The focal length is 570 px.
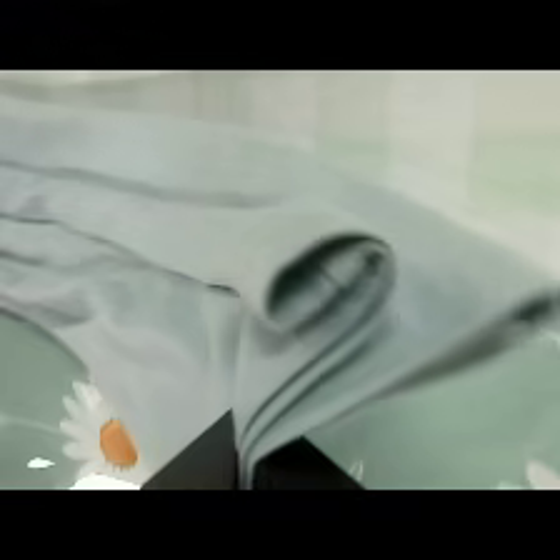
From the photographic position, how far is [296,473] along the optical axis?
0.139 metres

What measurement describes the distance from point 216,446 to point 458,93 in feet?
0.710

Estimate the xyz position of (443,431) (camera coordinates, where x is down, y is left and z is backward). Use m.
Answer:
(0.067, -0.111, -0.319)

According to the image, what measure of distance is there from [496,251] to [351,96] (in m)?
0.110

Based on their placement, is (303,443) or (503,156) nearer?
(303,443)

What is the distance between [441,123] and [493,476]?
18.8 centimetres

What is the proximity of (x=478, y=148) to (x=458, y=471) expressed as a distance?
172 mm

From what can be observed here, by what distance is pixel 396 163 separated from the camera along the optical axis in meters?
0.302

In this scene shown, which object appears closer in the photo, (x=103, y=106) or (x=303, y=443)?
(x=303, y=443)

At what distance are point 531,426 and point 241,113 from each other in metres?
0.236

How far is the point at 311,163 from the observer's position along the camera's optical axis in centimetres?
32.9

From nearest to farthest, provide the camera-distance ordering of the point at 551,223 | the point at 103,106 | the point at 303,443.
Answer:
1. the point at 303,443
2. the point at 551,223
3. the point at 103,106

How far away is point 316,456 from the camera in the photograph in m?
0.151

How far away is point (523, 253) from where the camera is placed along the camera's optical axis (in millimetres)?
284

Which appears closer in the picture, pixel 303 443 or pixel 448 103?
pixel 303 443

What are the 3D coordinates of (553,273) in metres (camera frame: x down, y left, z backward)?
(-0.018, -0.151, -0.280)

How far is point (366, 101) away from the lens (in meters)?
0.299

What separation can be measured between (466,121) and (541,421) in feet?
0.517

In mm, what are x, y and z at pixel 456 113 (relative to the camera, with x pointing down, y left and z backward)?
(-96, -104, -280)

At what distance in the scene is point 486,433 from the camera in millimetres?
310

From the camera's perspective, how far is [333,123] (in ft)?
1.021

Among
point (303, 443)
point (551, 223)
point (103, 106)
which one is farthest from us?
point (103, 106)

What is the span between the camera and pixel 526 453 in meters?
0.303
